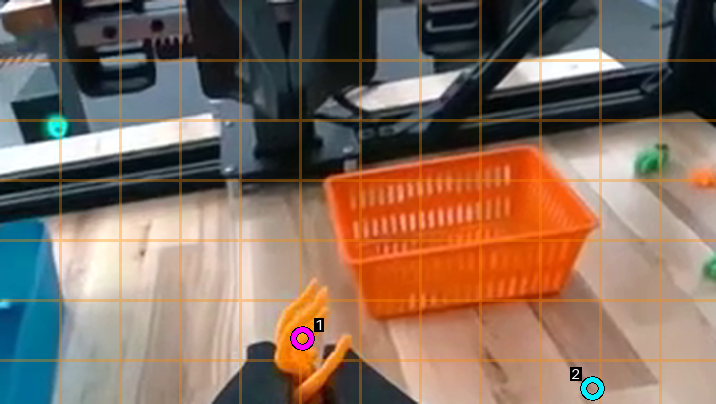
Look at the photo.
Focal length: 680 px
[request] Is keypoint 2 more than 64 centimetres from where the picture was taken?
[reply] No.
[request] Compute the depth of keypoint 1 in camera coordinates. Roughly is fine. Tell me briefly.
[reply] Looks like 10 centimetres.
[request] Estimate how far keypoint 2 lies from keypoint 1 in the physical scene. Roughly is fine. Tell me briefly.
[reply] About 33 centimetres apart.
